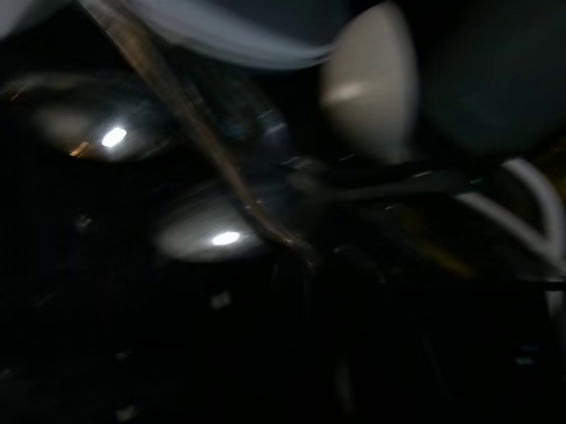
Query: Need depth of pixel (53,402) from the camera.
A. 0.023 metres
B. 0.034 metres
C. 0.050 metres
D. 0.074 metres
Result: D
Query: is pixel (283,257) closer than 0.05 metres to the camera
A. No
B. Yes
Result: A
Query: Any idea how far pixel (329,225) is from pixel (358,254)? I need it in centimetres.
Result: 1.3 centimetres
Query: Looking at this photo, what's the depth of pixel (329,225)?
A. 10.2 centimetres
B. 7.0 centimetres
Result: A
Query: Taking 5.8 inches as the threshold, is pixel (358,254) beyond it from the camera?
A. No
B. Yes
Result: A
